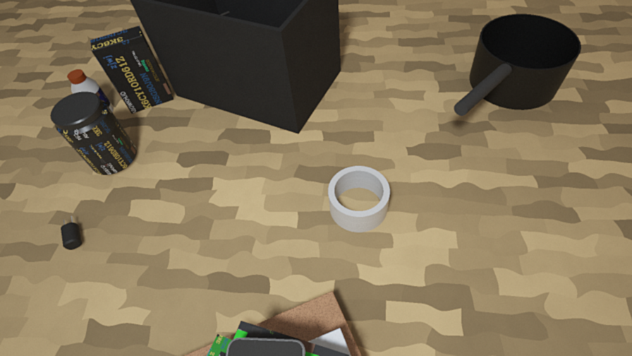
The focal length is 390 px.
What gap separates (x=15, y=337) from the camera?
21.72 inches

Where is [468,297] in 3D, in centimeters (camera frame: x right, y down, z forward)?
(21.0, 16.5, 53.3)

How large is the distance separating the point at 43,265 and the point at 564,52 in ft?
3.246

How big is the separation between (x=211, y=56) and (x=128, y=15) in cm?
54.2

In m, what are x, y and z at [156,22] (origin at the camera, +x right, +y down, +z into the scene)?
(-0.278, -0.272, 0.674)

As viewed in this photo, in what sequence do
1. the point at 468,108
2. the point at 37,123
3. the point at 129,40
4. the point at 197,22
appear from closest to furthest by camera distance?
the point at 468,108 < the point at 197,22 < the point at 129,40 < the point at 37,123

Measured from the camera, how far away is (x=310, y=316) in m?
0.491

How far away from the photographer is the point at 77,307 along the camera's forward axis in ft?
1.873

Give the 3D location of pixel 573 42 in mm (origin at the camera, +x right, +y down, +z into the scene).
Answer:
(470, -248, 705)

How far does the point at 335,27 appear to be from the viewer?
738 mm

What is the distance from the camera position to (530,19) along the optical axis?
75.2cm

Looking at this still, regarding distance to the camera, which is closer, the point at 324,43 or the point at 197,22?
the point at 197,22

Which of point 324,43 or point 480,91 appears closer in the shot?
point 480,91

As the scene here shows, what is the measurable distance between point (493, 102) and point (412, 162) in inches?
8.59

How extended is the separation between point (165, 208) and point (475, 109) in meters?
0.599

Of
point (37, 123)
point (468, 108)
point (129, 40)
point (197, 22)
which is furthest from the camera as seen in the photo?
point (37, 123)

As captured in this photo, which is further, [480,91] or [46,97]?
[46,97]

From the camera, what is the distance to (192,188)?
0.683 metres

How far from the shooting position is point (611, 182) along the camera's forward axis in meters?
0.622

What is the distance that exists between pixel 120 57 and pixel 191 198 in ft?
0.986

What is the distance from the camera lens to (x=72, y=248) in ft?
2.046

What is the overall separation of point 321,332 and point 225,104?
0.489 meters

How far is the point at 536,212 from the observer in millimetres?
601
